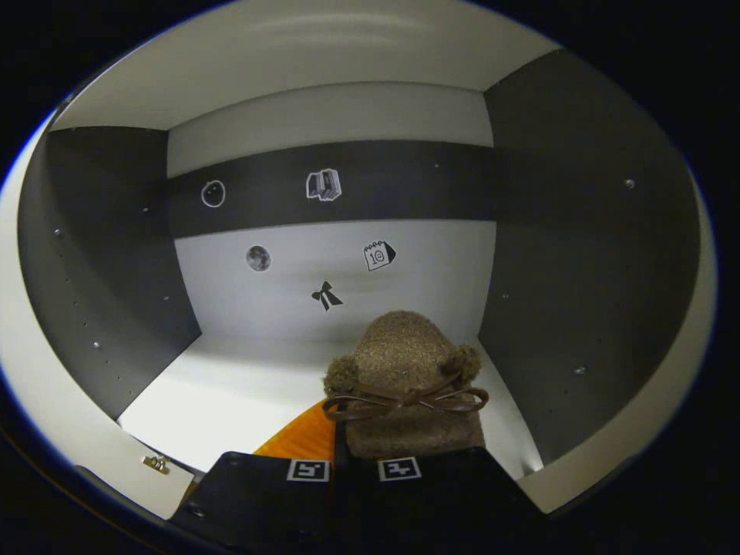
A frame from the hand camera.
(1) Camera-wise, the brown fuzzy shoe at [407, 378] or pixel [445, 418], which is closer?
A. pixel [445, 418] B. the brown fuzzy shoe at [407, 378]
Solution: A.
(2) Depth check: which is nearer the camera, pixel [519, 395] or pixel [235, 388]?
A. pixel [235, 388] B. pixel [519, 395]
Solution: B.
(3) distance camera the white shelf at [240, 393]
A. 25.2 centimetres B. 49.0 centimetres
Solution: A.
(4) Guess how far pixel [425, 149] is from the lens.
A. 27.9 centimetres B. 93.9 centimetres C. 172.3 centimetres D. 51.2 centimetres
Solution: A.
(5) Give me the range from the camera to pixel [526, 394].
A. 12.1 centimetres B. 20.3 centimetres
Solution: B.
